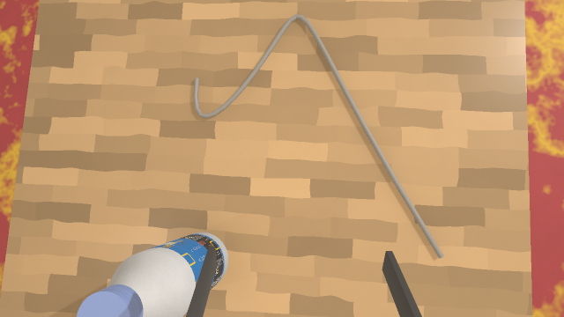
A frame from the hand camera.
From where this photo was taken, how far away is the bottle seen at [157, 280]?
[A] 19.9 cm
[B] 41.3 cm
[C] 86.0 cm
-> A
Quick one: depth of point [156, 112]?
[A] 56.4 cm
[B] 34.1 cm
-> B
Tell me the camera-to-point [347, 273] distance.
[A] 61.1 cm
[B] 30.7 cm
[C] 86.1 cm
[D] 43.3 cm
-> B
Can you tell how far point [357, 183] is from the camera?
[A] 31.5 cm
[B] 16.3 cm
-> A
